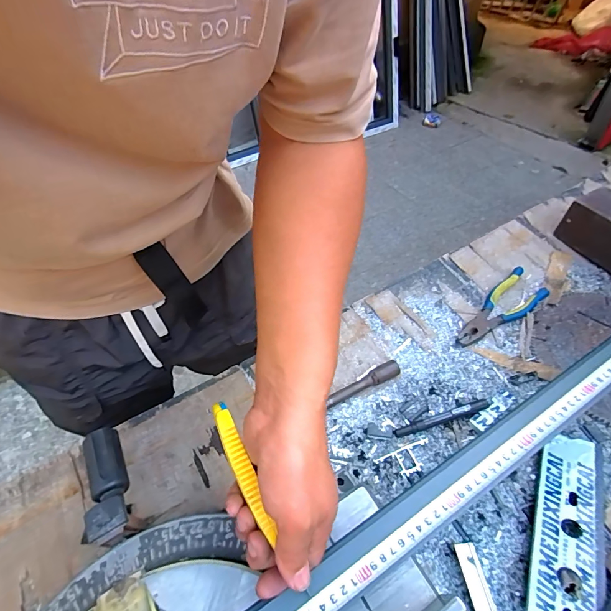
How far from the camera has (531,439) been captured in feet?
1.193

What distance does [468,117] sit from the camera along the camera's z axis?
2.330 metres

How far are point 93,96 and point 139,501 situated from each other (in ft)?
1.402

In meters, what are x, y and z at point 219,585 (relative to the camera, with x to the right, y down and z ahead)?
(-0.075, 0.247, 0.321)

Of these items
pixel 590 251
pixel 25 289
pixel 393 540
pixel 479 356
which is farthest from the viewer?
pixel 590 251

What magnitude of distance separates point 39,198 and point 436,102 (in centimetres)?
278.7

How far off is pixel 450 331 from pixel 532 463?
0.684 feet

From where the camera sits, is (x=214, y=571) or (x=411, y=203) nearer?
(x=214, y=571)

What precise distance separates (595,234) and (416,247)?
102.3 cm

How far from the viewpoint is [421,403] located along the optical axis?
503mm

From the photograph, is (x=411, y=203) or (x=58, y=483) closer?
(x=58, y=483)

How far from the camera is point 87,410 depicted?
0.577m

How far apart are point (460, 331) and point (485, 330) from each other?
37 millimetres

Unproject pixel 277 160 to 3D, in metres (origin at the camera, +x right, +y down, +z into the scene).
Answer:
(-0.024, -0.126, 0.317)

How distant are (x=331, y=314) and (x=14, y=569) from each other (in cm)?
44.5

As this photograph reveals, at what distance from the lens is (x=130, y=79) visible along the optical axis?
7.43 inches

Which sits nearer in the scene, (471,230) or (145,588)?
(145,588)

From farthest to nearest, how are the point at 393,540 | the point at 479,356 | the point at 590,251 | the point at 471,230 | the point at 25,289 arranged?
the point at 471,230 > the point at 590,251 > the point at 479,356 > the point at 25,289 > the point at 393,540

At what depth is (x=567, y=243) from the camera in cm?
67.1

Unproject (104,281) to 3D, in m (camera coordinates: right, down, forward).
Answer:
(-0.215, -0.026, 0.389)

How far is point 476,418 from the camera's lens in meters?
0.489

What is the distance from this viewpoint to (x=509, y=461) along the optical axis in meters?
0.349

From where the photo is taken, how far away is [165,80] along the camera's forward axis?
0.196 meters
